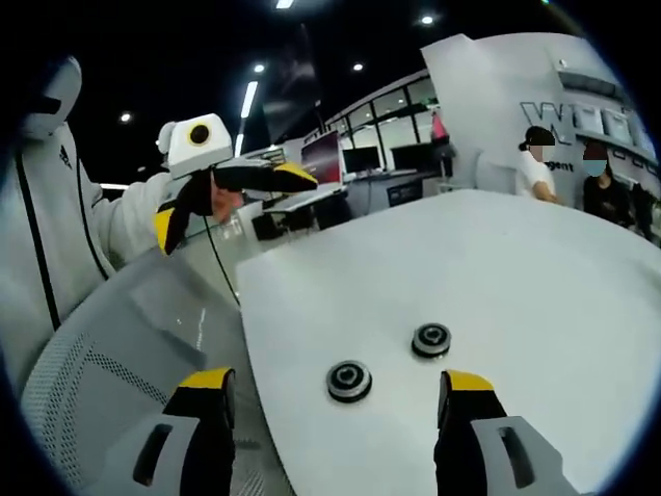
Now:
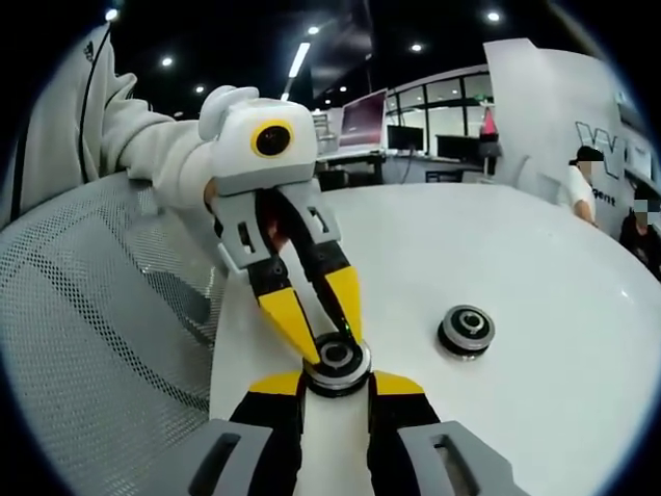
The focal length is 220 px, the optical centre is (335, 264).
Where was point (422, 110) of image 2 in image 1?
[373, 126]
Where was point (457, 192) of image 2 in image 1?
[416, 210]
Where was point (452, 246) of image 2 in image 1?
[417, 272]
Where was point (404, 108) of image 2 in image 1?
[355, 127]
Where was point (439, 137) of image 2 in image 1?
[393, 150]
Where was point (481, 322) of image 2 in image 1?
[440, 334]
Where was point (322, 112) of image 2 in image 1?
[278, 147]
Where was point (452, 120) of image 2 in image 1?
[403, 129]
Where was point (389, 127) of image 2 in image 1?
[344, 152]
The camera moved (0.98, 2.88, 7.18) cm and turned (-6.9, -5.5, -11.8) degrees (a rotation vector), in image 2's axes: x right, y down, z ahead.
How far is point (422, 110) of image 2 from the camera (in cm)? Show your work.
Same point in image 1: (373, 126)
Lens distortion: too large to triangulate
Depth by eye ≈ 307.1 cm
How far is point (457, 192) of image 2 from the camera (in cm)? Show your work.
Same point in image 1: (416, 210)
Lens distortion: too large to triangulate
Depth by eye ≈ 57.8 cm
